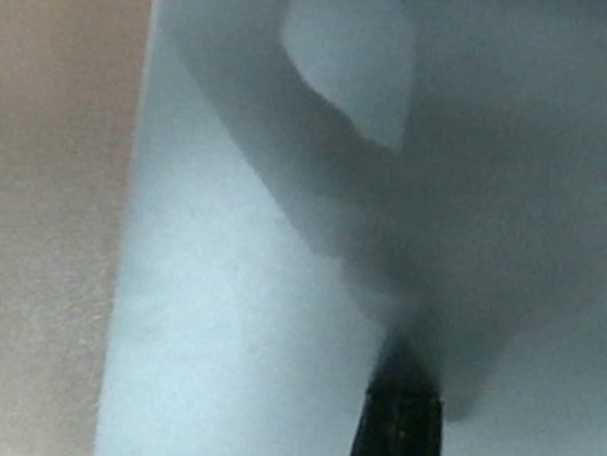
Query: How far is the surface at (296,360) from where the picture was taken? [centimeters]
Result: roughly 16.6 cm
Query: If I'm looking through this camera, how far away is the surface at (321,47)? [centimeters]
Result: roughly 12.6 cm
Query: Distance of the surface at (128,308) from camera < 20 cm? (yes/no)
Result: yes
